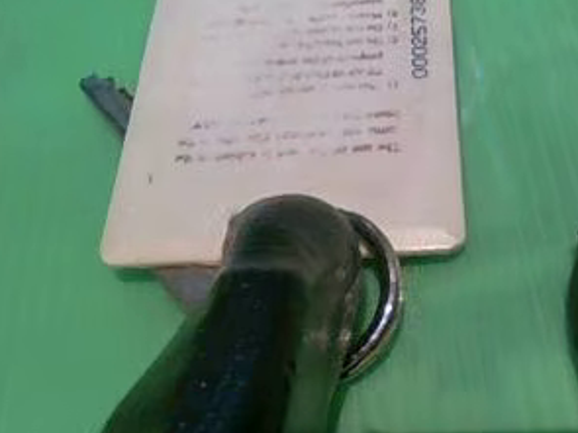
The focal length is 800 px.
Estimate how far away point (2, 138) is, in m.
0.147
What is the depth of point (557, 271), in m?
0.116
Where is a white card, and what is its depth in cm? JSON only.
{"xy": [300, 59], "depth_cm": 13.4}
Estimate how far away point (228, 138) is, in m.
0.126
